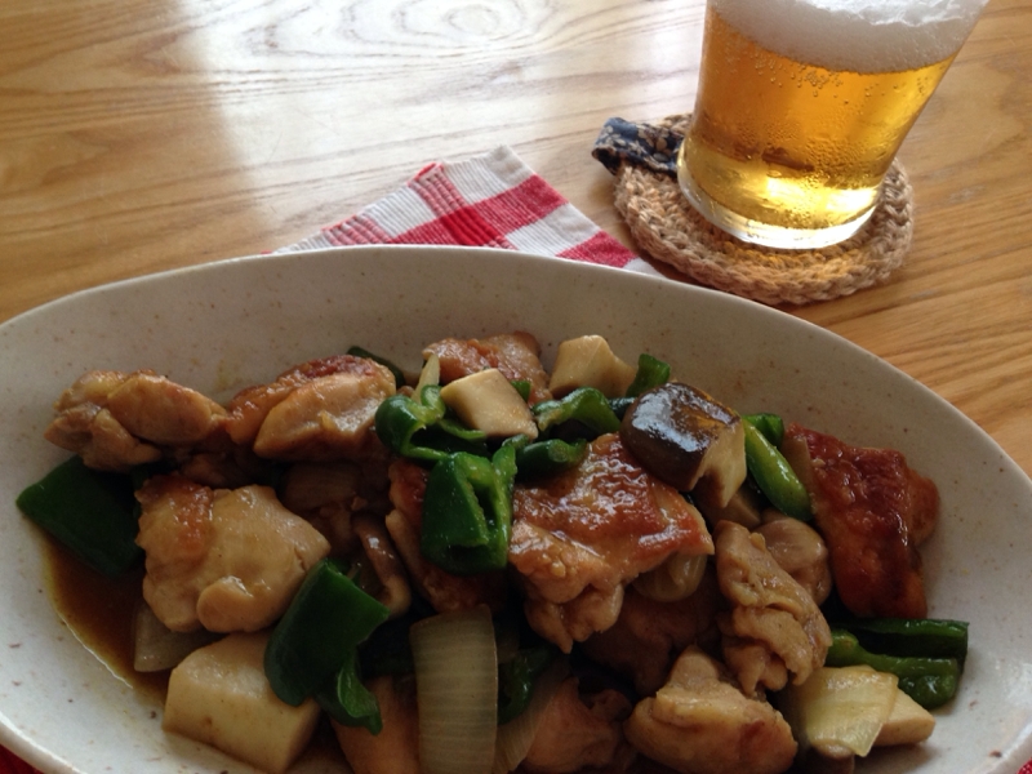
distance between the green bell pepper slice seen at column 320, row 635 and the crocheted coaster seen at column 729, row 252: 9.6 in
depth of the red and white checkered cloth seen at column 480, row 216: 20.6 in
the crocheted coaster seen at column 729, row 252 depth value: 20.2 in
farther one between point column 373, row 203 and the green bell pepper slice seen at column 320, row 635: Point column 373, row 203
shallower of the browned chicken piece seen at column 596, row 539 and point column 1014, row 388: The browned chicken piece seen at column 596, row 539
